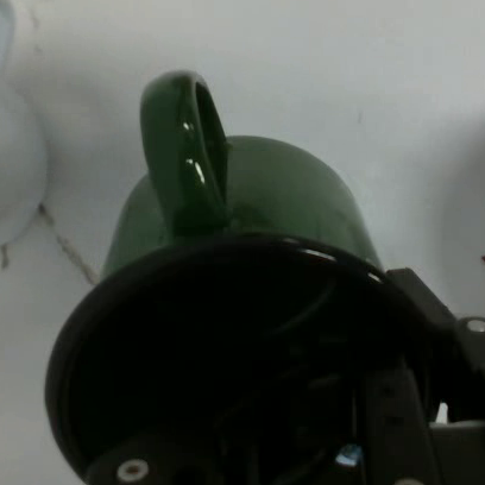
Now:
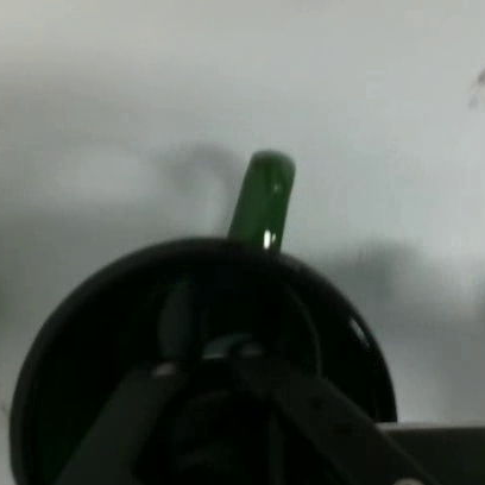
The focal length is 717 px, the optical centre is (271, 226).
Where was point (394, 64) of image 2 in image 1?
out of view
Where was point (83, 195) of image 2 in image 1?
[121, 60]
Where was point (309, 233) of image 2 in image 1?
[314, 94]
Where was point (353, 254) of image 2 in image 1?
[352, 113]
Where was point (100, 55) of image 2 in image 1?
out of view
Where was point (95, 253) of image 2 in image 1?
[132, 111]
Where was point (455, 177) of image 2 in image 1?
[444, 44]
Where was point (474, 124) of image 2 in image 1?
out of view
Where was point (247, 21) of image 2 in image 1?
out of view
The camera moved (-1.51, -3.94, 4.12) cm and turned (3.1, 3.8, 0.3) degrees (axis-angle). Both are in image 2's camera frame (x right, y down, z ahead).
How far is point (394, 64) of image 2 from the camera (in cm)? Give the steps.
Same point in image 1: out of view, so can't triangulate
Estimated depth ≈ 24.5 cm
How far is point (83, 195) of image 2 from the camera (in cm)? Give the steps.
Same point in image 1: (121, 60)
Lens distortion: small
Corrected for the turn = (121, 60) rotated by (-3.1, -3.8, -0.3) degrees = (72, 99)
Disparity in y = 99 - 195 = -96 px
Pixels from centre = 99 - 226 = -127 px
Depth = (focal length × move down - pixels from centre × move ahead) / disparity = (717 × (-3.94) - (-127) × 4.12) / (-96) = (-2824.98 - (-523.24)) / (-96) = -2301.74 / (-96) = 24.0 cm
